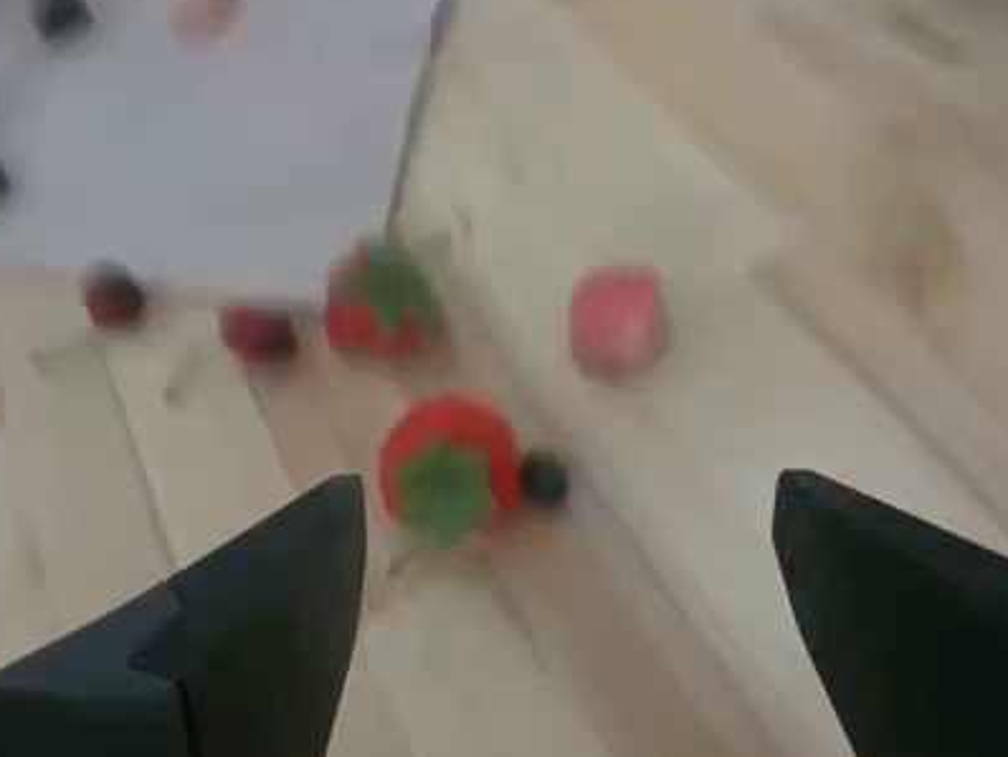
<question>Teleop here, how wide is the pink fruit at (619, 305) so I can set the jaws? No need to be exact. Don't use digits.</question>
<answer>three centimetres</answer>
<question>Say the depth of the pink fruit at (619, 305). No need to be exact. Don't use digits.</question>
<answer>twenty-four centimetres</answer>
